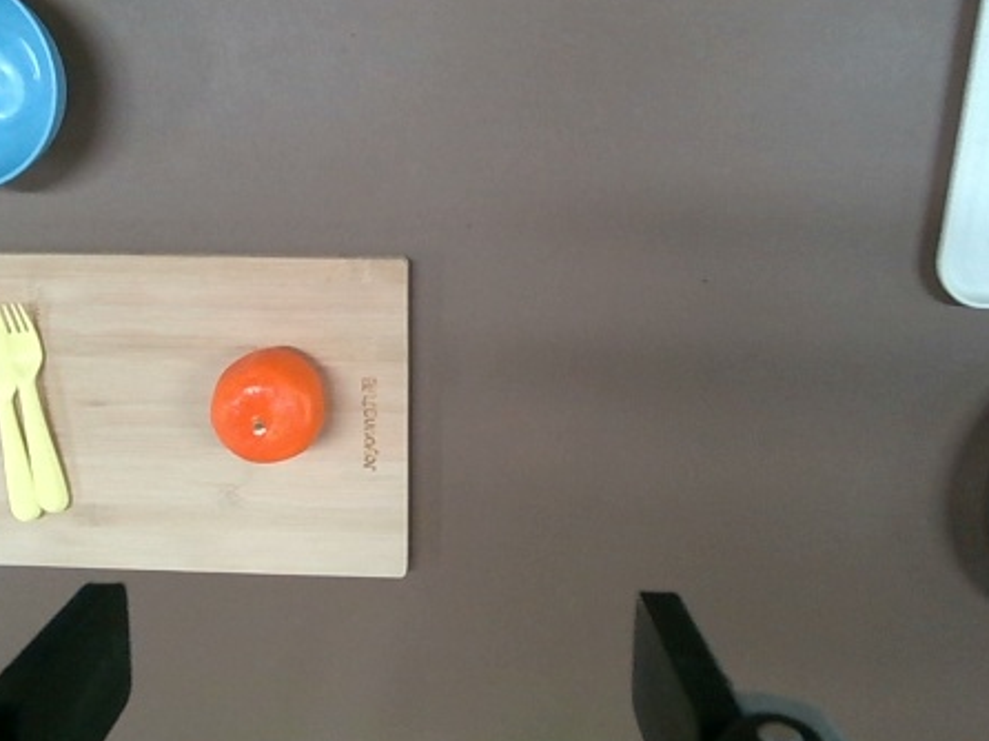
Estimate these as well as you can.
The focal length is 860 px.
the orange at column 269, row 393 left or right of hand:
left
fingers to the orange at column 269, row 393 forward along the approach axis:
15.2 inches
